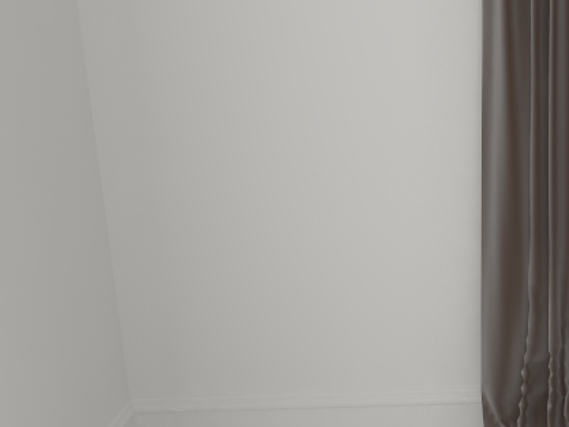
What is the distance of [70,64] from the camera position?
2.96 meters

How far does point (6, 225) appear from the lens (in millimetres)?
2541

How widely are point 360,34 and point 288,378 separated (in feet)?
2.98

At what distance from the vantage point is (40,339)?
8.78 ft

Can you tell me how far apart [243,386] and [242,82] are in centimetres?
80

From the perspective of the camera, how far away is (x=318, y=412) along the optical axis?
3.16m

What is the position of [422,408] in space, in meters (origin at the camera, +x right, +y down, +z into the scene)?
(0.36, 0.51, 3.11)

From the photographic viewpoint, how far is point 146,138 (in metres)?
3.08

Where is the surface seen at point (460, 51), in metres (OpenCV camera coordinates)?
(0.42, -0.39, 2.90)

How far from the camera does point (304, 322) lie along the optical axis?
10.2 ft

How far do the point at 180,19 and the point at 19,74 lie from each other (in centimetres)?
50

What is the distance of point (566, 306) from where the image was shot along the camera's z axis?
2885 millimetres

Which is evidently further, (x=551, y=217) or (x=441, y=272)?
(x=441, y=272)

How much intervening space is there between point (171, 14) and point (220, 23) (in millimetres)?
123

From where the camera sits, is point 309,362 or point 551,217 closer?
point 551,217

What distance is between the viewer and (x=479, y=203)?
2973 mm

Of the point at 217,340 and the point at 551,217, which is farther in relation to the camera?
the point at 217,340

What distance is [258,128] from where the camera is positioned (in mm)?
3027

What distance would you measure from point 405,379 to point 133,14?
1.14 meters

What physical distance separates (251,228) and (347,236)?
24 centimetres

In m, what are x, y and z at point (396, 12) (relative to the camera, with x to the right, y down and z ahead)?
(0.27, -0.48, 2.91)
